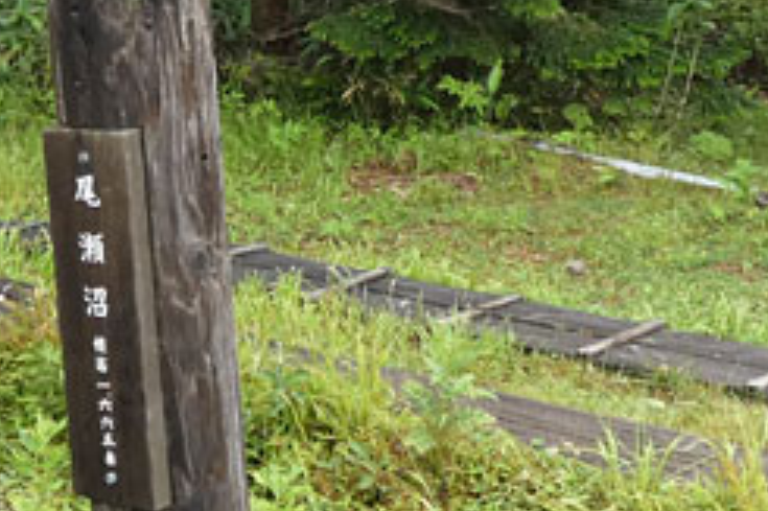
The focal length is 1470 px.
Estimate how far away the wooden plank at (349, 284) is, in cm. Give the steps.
Endpoints: (308, 296), (392, 270)
True span ≈ 37.5 cm
Apparent span = sqrt((392 - 308)^2 + (296 - 270)^2) = 88 px
Depth = focal length * true span / apparent span = 1470 * 37.5 / 88 = 626.4 cm
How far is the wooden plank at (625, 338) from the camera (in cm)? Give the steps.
Endpoints: (577, 358), (658, 320)
True span ≈ 34.3 cm
Apparent span = sqrt((658 - 577)^2 + (358 - 320)^2) = 89 px
Depth = focal length * true span / apparent span = 1470 * 34.3 / 89 = 566.5 cm
